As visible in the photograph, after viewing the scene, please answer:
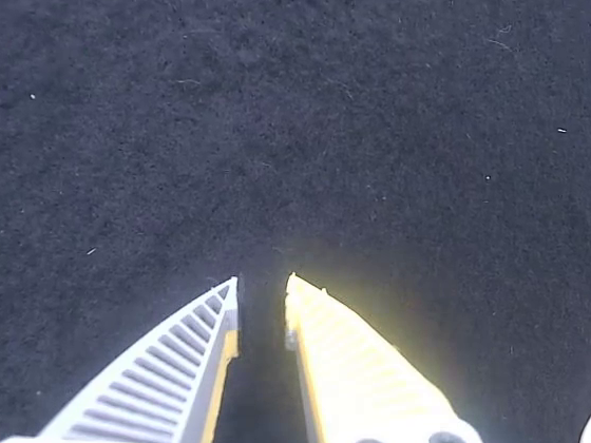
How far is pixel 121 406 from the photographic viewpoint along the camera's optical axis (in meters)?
0.085

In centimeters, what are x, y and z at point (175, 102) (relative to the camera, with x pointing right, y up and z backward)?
(-4.3, 4.3, -17.2)

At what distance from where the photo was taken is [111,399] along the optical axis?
87 mm

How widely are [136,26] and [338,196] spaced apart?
0.096 metres

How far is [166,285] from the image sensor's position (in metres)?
0.158

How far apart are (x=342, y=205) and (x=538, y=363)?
4.25 inches

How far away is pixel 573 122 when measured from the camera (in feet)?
0.790

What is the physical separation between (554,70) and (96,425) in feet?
0.841

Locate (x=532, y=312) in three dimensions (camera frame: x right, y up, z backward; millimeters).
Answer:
(102, -39, -207)

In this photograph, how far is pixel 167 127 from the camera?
0.170 meters

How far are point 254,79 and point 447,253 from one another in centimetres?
10.5

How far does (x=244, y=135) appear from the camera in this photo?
179 mm

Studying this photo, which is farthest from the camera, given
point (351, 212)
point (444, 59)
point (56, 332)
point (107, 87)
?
point (444, 59)

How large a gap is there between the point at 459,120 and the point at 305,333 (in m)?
0.144

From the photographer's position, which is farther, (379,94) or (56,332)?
(379,94)

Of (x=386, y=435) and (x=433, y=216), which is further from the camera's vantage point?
(x=433, y=216)

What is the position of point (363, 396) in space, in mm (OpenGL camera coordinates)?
(13, -33, -90)

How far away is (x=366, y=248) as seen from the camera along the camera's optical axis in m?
0.186

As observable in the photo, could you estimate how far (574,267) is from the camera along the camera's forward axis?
0.221 m

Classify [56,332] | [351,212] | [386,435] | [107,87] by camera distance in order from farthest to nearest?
[351,212] > [107,87] > [56,332] > [386,435]

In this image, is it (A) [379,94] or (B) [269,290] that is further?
(A) [379,94]

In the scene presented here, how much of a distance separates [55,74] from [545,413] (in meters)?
0.226

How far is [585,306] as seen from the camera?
21.8 cm
